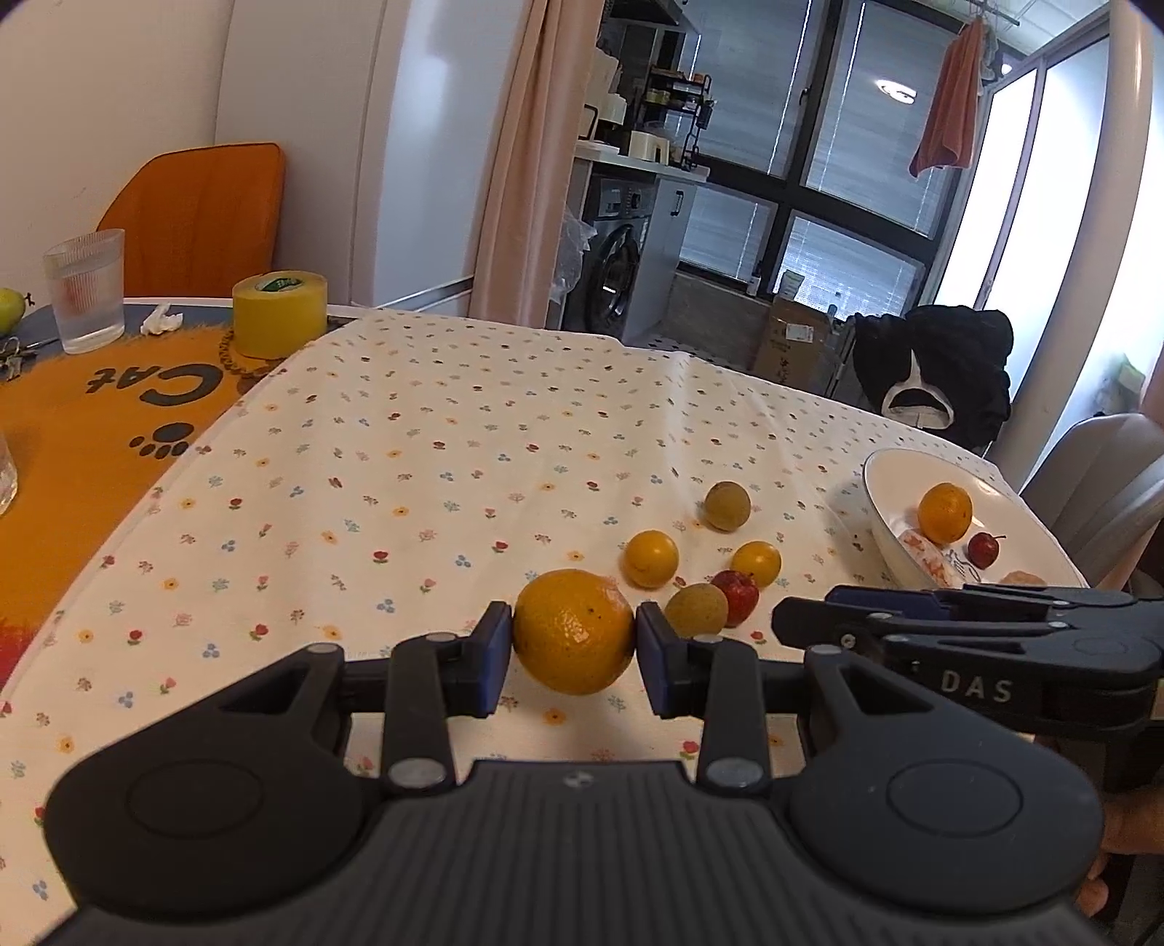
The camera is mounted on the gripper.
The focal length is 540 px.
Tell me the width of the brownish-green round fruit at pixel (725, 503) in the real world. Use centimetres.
2.7

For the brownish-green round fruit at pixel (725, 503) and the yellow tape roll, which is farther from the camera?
yellow tape roll

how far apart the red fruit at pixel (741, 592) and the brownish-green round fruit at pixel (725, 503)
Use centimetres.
6.8

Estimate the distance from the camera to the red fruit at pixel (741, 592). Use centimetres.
22.6

